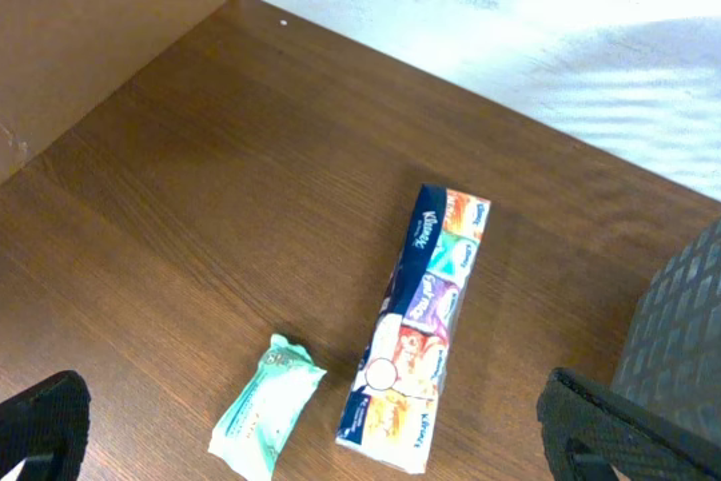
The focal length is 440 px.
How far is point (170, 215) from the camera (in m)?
0.512
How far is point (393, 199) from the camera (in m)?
0.517
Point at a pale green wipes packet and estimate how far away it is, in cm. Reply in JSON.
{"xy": [266, 426], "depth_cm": 37.6}
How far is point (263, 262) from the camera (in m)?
0.481
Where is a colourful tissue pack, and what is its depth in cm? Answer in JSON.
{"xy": [417, 328], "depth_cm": 38.1}
